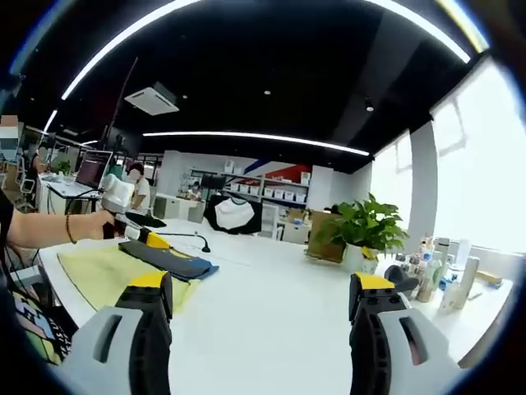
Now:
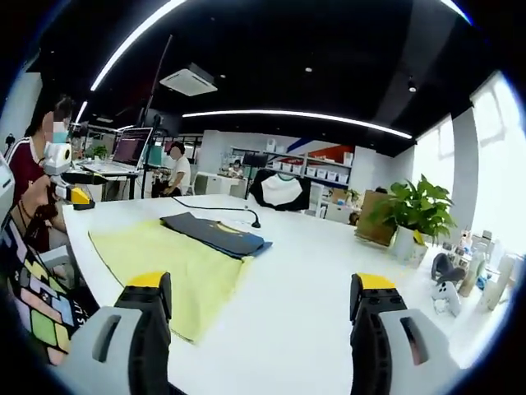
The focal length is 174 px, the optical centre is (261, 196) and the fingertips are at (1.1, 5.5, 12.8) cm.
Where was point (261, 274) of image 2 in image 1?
[206, 297]
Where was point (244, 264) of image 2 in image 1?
[190, 287]
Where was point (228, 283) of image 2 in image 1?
[175, 303]
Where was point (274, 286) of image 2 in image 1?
[216, 306]
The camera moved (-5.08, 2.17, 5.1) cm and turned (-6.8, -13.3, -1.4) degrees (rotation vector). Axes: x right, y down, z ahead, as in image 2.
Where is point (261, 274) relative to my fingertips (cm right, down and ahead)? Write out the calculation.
In image 1: (206, 297)
Lens distortion: too large to triangulate
Depth ≈ 34.4 cm
Right of the camera ≈ 0.1 cm
Down from the camera ≈ 16.6 cm
Offset = (right, down, depth) − fingertips = (0.1, 16.6, 34.4) − (1.1, 5.5, 12.8) = (-1.0, 11.1, 21.6) cm
Between the fingers? no
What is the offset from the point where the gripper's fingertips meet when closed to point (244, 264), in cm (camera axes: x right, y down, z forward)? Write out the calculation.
In image 1: (190, 287)
Lens distortion: too large to triangulate
Depth ≈ 35.5 cm
Right of the camera ≈ -3.7 cm
Down from the camera ≈ 14.7 cm
Offset = (right, down, depth) − fingertips = (-3.7, 14.7, 35.5) − (1.1, 5.5, 12.8) = (-4.8, 9.2, 22.7) cm
Between the fingers? no
